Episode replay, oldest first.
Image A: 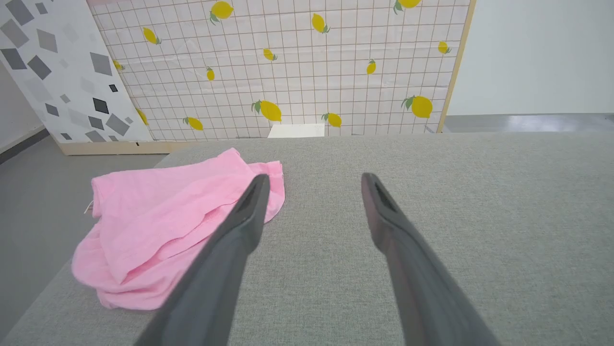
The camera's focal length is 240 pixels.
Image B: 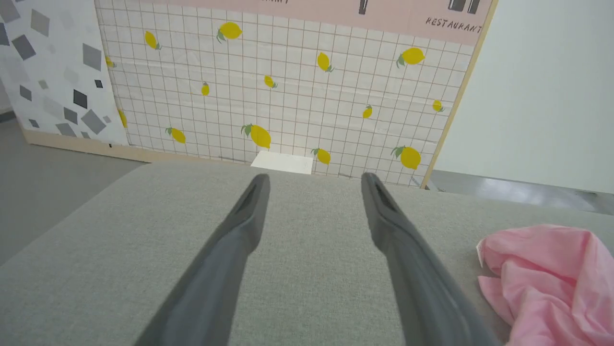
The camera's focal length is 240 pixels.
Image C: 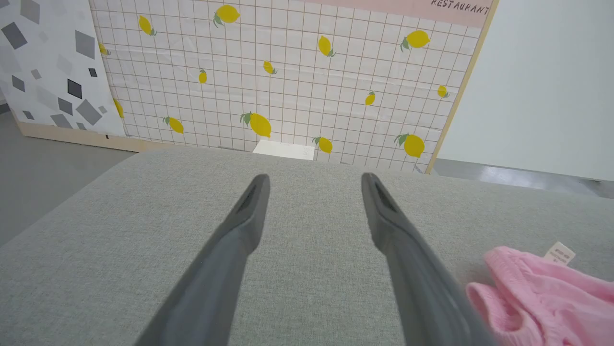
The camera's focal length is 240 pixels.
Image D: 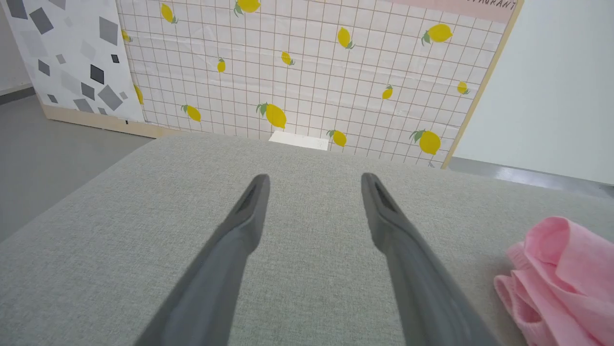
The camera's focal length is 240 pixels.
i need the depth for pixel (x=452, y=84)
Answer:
Its depth is about 75.8 cm.
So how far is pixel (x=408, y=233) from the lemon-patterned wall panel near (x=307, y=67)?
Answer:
Best guess: 80.1 cm.
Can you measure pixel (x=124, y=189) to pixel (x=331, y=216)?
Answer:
Around 25.5 cm.
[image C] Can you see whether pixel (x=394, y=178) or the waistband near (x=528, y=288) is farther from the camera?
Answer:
It's pixel (x=394, y=178).
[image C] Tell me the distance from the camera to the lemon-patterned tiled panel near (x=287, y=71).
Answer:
It's roughly 79.1 cm from the lens.
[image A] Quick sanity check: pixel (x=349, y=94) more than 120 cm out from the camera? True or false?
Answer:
False
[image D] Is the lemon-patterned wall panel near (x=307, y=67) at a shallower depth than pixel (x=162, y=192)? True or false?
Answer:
False
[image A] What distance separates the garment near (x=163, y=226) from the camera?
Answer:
The camera is 22.8 cm from the garment near (x=163, y=226).
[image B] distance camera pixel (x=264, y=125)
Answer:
I'd estimate 89.8 cm.
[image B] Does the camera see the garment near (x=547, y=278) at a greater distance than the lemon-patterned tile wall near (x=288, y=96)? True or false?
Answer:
False
